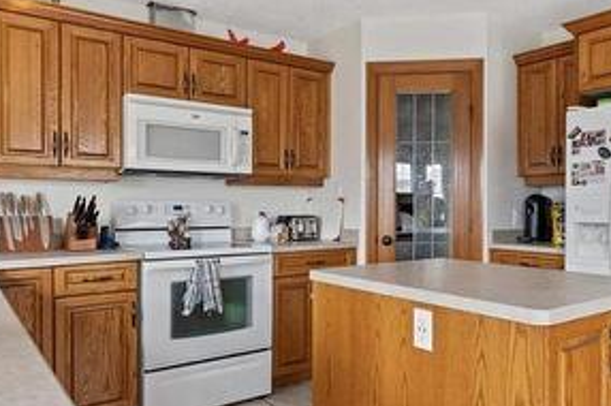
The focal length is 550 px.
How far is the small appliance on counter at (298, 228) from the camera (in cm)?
408.6
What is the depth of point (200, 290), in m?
3.025
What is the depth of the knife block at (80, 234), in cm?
305.7
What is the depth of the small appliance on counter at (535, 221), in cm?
375.6
